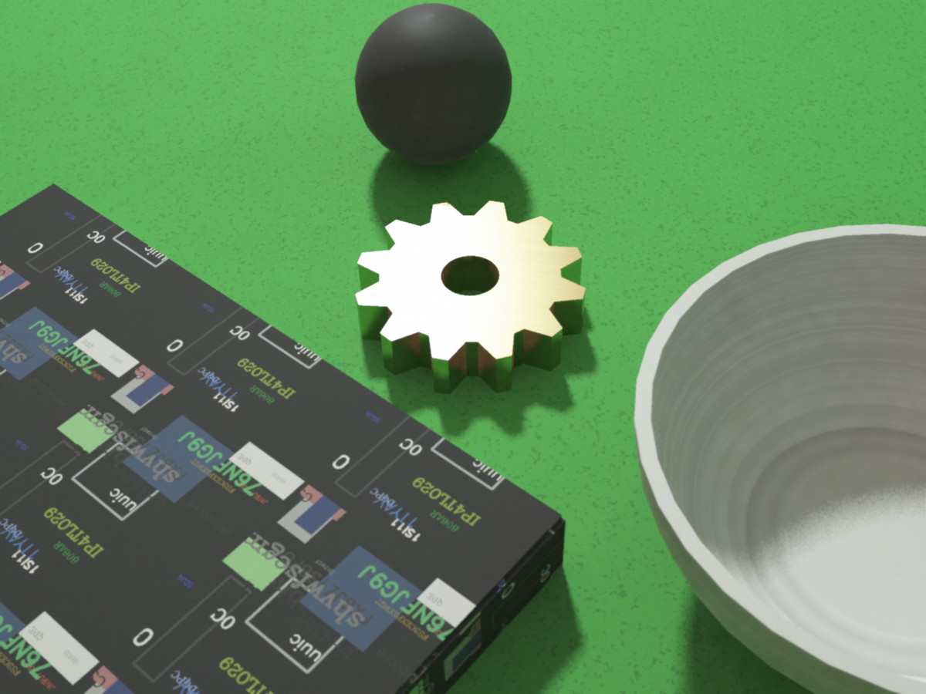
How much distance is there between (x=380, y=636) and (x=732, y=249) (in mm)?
148

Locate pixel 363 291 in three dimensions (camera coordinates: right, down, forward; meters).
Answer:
(-0.024, -0.013, 0.289)

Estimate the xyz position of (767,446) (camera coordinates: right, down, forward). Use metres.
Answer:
(0.066, 0.021, 0.262)

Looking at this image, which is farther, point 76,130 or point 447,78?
point 76,130

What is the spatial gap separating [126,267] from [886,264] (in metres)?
0.174

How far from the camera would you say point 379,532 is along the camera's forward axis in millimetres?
236

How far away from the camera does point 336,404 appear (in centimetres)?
25.9

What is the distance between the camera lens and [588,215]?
1.064 ft

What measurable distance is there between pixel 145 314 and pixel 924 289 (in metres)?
0.174

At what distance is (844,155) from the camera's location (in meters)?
0.339

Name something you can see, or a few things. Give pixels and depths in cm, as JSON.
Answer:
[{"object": "gear", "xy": [471, 325], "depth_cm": 28.1}]

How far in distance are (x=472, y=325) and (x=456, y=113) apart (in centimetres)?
6.4

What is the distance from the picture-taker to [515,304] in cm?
28.5

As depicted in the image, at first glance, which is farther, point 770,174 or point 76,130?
point 76,130

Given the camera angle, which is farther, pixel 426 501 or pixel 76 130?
pixel 76 130

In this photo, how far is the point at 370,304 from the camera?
0.286 m

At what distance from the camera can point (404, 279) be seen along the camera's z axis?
292 mm

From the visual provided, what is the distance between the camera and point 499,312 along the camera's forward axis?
28.3 cm
